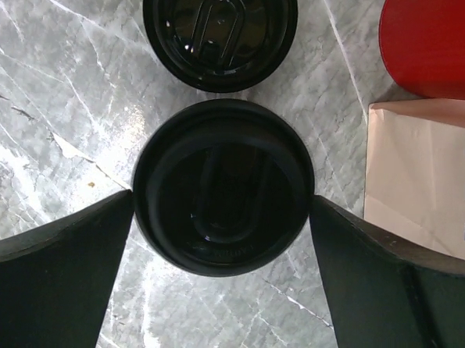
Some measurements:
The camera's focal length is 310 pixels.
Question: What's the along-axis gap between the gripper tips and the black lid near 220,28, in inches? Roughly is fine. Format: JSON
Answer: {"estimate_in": 4}

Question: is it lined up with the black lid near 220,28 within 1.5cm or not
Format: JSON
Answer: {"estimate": false}

